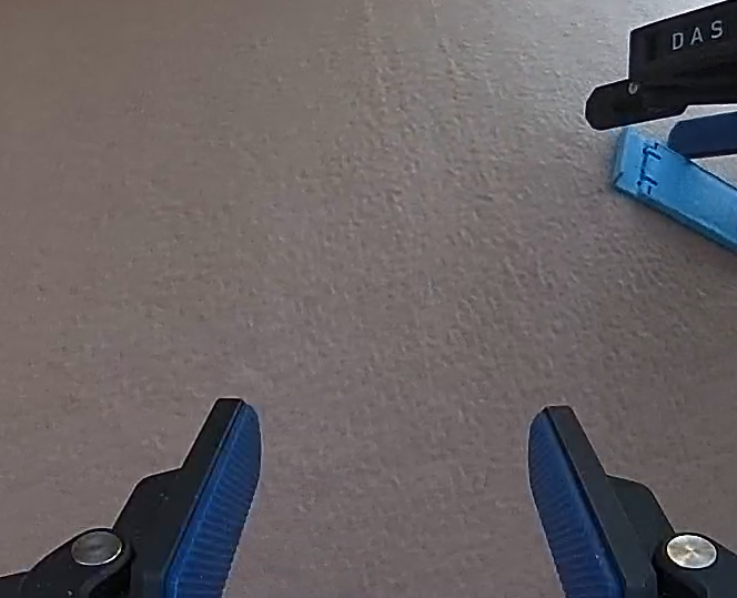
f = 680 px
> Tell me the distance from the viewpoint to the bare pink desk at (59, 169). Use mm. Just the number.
224
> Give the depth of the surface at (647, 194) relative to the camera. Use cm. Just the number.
27.2
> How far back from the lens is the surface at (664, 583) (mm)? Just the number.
74
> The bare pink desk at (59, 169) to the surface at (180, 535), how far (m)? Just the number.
0.181
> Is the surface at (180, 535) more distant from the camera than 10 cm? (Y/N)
N
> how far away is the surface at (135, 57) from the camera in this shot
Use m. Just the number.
0.251
